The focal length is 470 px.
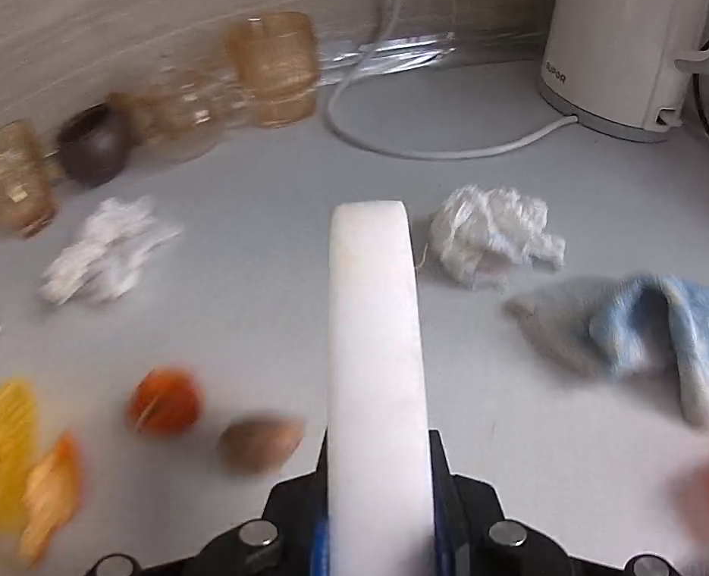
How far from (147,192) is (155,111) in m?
0.068

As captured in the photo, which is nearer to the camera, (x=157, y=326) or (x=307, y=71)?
(x=157, y=326)

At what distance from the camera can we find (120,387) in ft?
0.793

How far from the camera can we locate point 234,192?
33.8 centimetres

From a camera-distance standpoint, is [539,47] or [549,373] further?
[539,47]

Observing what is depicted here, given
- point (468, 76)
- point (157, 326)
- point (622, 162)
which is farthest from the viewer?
point (468, 76)

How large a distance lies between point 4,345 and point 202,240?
0.173m

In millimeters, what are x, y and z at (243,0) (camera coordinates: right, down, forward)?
(-100, -256, 349)

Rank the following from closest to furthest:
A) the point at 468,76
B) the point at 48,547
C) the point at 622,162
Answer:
the point at 48,547 → the point at 622,162 → the point at 468,76

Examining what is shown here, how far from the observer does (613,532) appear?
16.9 centimetres

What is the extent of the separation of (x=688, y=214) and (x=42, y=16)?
1.813 feet

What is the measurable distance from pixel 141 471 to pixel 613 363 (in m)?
0.245

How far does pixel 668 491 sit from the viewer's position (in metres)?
0.175

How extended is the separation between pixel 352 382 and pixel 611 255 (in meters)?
0.248

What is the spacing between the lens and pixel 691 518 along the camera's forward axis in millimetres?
164

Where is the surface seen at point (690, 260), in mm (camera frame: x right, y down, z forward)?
(232, -26, 264)

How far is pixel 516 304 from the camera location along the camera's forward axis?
253 millimetres

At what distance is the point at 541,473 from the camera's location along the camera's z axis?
19.2 cm

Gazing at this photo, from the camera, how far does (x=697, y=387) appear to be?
189 mm

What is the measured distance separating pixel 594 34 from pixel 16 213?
510 mm

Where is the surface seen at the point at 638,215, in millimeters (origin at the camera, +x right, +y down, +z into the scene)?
(204, -58, 293)

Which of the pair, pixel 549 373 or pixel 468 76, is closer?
pixel 549 373

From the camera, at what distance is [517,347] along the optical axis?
0.774ft
